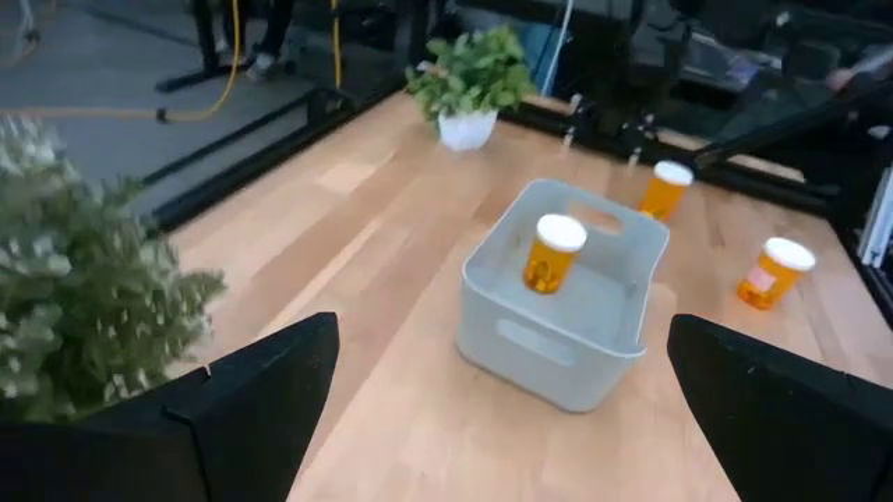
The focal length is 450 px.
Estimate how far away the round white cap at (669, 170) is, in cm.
56.2
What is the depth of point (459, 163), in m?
0.627
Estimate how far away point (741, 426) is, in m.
0.082
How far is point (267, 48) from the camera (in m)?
2.800
